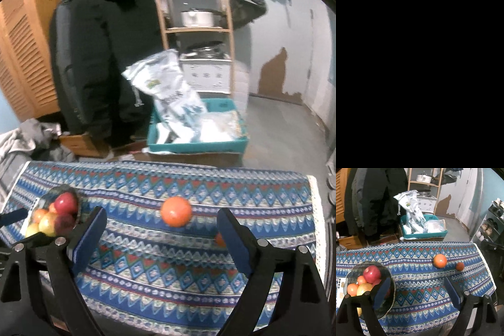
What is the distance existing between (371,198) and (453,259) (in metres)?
0.614

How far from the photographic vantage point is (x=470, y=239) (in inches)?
51.20

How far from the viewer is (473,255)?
0.471m

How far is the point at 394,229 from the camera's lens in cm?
77.9

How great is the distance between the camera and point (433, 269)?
0.365 m

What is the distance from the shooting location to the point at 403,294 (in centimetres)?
25.4

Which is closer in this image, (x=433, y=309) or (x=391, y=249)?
(x=433, y=309)

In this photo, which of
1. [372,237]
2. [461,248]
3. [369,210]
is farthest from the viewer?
[372,237]

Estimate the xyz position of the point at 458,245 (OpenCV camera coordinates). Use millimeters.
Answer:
(258, -49, 486)

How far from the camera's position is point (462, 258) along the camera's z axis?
0.447 metres

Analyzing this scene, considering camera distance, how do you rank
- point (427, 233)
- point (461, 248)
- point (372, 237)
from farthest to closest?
point (372, 237) → point (427, 233) → point (461, 248)

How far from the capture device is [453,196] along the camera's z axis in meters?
1.289

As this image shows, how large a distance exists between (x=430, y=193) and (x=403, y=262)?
812 mm

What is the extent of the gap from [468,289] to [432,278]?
8.14 inches

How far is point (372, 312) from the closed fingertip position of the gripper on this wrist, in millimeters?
93

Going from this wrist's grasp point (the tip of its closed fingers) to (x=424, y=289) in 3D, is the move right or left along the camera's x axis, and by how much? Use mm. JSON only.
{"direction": "right", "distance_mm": 26}

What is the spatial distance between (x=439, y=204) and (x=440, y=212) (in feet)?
0.672

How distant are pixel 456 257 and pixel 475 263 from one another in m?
0.165

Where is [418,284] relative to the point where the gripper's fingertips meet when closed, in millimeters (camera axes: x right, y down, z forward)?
(1, 91, 170)

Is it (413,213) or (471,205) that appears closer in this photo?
(413,213)

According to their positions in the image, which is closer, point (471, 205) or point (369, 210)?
point (369, 210)

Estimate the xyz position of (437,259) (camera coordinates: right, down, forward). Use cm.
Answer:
(7.8, 3.3, 35.0)

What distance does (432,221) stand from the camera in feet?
1.906

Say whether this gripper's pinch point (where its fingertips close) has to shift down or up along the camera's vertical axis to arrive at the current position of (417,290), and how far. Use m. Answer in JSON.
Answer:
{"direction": "down", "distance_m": 0.108}

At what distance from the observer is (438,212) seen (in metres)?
1.592

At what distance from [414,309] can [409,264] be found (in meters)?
0.193

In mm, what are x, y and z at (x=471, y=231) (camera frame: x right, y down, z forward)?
(1045, -428, 1310)
